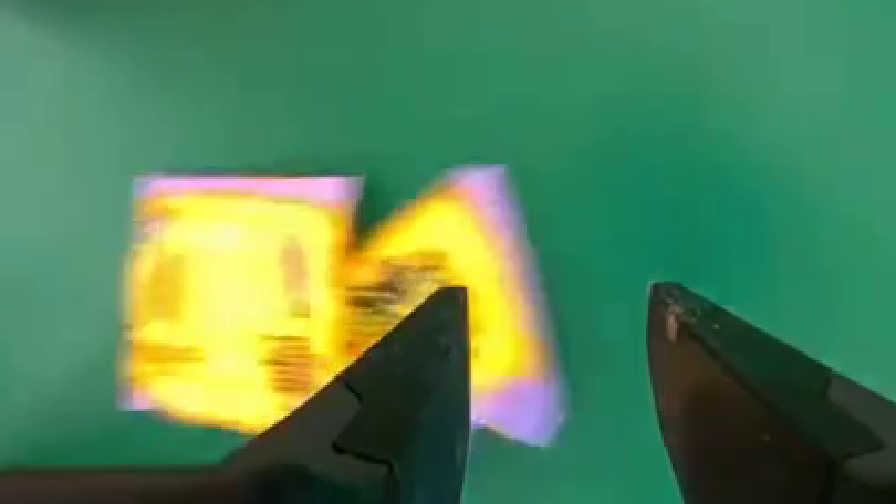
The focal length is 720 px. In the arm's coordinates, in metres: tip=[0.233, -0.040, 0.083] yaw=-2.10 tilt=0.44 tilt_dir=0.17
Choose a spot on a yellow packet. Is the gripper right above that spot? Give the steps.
Yellow packet: at (233, 308)
Where the gripper would land: (619, 267)
Error right in the picture ≈ -0.114 m
Error up in the picture ≈ -0.015 m
Picture right, in the arm's axes = (cos(yaw), sin(yaw)) = (cos(-2.10), sin(-2.10)) = (-0.505, -0.863)
Picture up, in the arm's axes = (-sin(yaw), cos(yaw)) = (0.863, -0.505)
Move = error right × picture right + error up × picture up = -0.114 × (-0.505, -0.863) + (-0.015) × (0.863, -0.505) = (0.045, 0.106) m
Goal = tip + move = (0.233, -0.040) + (0.045, 0.106) = (0.278, 0.066) m
Distance to move = √(0.045² + 0.106²) = 0.115 m
Lined up (within 0.02 m)? 0.115 ≥ 0.02, so no
